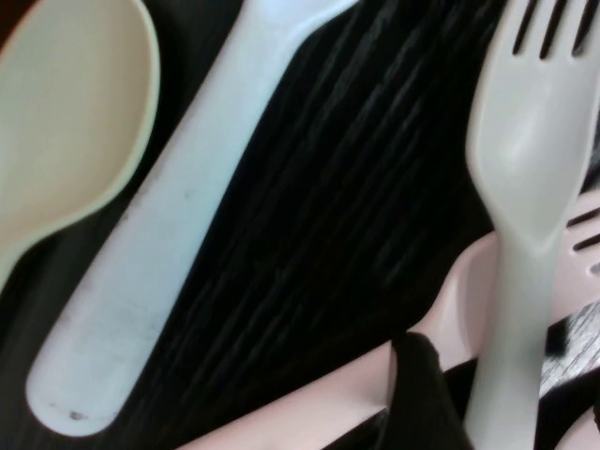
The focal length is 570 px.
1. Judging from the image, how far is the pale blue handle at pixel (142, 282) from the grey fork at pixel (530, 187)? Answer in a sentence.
It comes to 8.2 cm.
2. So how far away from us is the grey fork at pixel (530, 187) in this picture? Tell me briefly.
Maybe 11.0 cm.
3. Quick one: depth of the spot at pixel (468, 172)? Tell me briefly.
Around 11.9 cm.
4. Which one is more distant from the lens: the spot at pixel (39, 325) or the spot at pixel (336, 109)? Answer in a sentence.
That's the spot at pixel (39, 325).
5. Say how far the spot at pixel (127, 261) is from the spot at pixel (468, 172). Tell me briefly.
Around 7.5 cm.
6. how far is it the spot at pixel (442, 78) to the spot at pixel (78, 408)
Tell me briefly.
Just about 10.8 cm.
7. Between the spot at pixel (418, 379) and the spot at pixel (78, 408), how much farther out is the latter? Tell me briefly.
Just about 4.1 cm.
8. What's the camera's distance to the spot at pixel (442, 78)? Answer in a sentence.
I'd say 11.4 cm.
